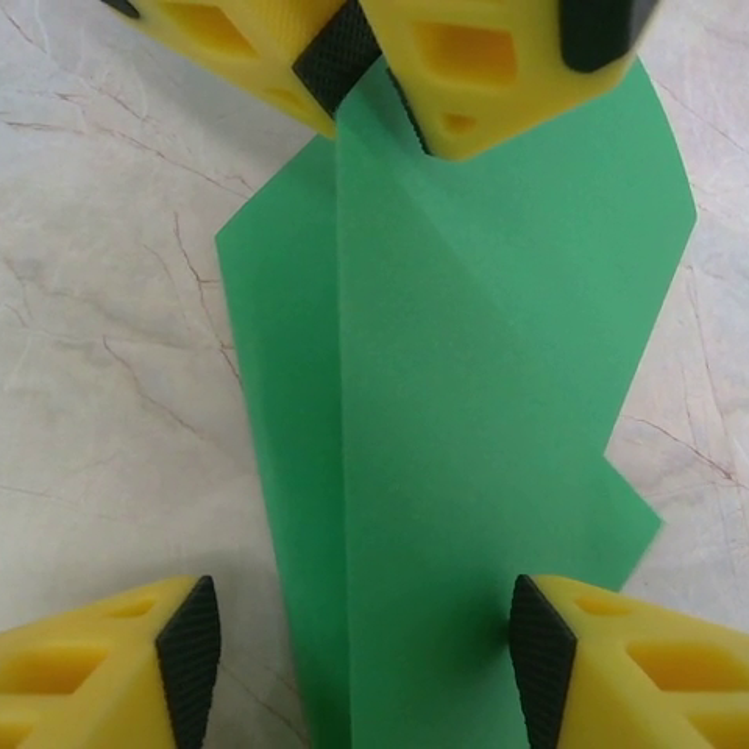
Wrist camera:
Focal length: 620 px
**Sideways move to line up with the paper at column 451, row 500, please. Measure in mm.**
right by 14

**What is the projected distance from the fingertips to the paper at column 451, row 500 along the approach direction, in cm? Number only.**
1.6

